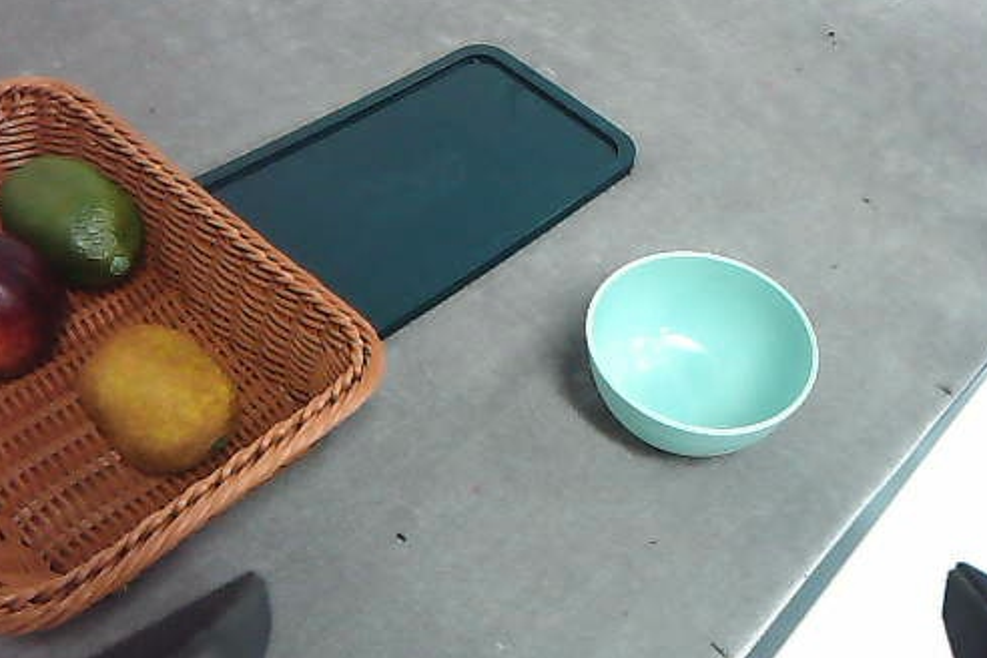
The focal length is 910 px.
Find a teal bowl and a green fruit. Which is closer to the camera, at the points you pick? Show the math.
Teal bowl: pixel (701, 348), depth ≈ 50.9 cm
Green fruit: pixel (59, 203), depth ≈ 44.9 cm
Comparison: 44.9 < 50.9
Closer: green fruit
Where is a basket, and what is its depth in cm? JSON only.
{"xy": [59, 522], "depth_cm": 40.8}
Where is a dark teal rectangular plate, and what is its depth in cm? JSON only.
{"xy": [416, 187], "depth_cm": 57.2}
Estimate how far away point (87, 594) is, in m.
0.342
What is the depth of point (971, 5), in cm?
80.2
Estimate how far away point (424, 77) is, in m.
0.636
